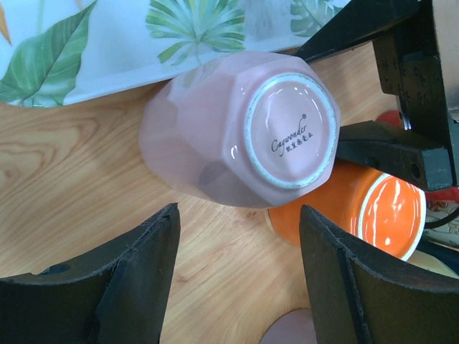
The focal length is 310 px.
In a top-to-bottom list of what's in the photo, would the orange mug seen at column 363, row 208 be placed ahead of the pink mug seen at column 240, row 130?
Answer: no
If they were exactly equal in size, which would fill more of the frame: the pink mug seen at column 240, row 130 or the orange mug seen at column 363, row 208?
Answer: the pink mug
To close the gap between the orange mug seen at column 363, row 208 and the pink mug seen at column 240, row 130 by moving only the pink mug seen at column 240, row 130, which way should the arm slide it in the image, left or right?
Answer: right
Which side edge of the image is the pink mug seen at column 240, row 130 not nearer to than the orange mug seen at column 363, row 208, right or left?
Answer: right
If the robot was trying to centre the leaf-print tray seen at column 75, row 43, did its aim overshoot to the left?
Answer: no
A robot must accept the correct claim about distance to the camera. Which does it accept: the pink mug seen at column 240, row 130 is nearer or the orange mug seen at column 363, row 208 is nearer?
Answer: the pink mug is nearer
